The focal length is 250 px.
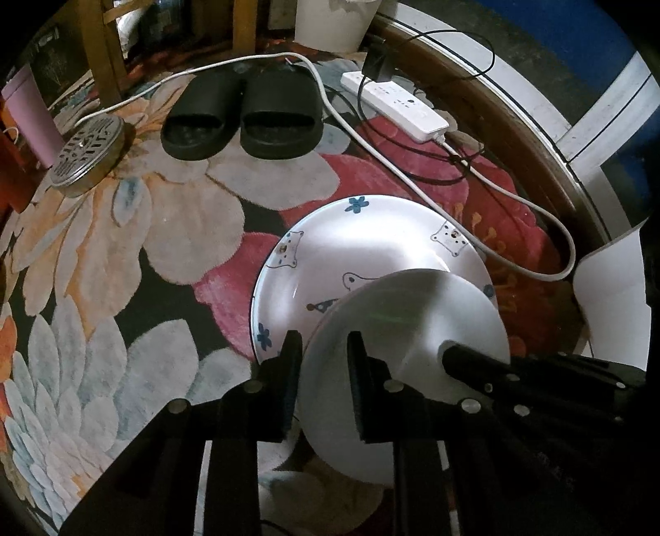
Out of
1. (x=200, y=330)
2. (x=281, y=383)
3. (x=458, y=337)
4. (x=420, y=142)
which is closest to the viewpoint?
(x=281, y=383)

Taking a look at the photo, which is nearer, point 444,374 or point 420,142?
point 444,374

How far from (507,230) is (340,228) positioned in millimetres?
280

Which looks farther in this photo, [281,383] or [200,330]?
[200,330]

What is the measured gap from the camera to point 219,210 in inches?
9.02

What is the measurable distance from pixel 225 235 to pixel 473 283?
0.742 feet

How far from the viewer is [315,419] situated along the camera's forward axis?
0.359ft

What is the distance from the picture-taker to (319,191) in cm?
25.7

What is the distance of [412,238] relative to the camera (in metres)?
0.21

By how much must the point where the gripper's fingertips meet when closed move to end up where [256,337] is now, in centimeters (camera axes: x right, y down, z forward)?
(-4.4, 0.3, 1.7)

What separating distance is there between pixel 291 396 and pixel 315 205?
20.2 centimetres

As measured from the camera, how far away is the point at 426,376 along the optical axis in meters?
0.14

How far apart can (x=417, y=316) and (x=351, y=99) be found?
14.15 inches

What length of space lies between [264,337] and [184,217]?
156 mm

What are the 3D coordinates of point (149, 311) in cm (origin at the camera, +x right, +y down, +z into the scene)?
(-16.0, 3.3, 18.4)

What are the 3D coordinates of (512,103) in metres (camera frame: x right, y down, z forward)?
(0.349, -0.326, 0.302)

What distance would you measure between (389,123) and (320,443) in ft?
1.31

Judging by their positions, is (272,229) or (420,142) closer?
(272,229)

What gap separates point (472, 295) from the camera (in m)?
0.12

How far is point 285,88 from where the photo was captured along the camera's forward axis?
9.72 inches

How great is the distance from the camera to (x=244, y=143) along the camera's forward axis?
250 mm

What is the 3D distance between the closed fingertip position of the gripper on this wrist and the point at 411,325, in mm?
50

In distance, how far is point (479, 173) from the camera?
0.31m

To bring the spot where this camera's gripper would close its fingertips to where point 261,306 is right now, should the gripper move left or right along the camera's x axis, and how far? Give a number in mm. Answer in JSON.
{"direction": "left", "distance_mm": 42}

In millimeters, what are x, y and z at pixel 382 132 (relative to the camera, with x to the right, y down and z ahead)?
(76, -202, 316)

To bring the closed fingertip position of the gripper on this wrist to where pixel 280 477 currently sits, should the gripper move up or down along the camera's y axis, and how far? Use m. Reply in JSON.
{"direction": "down", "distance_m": 0.133}

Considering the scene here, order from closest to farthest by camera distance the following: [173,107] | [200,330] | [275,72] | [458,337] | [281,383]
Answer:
[281,383], [458,337], [200,330], [173,107], [275,72]
